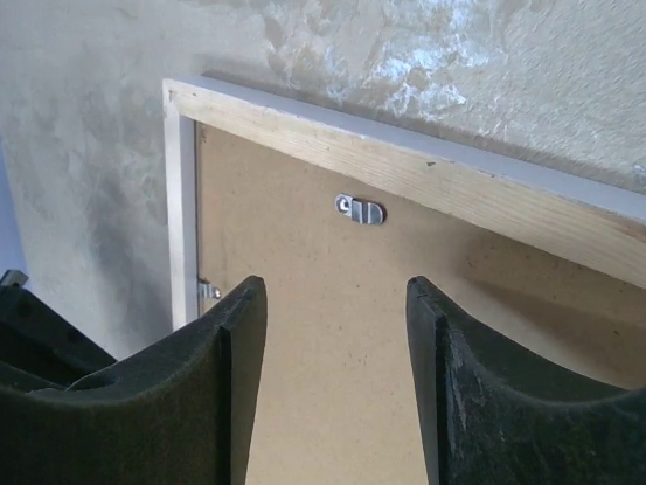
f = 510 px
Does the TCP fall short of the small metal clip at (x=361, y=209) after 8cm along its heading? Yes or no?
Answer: no
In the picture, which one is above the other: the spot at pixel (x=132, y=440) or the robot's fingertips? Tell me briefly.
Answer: In the picture, the robot's fingertips are above the spot at pixel (x=132, y=440).
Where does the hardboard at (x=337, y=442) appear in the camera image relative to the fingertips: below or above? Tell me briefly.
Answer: The hardboard at (x=337, y=442) appears below the fingertips in the camera image.
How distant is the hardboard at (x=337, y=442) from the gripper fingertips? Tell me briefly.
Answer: The straight-line distance between the gripper tips and the hardboard at (x=337, y=442) is 11.1cm.
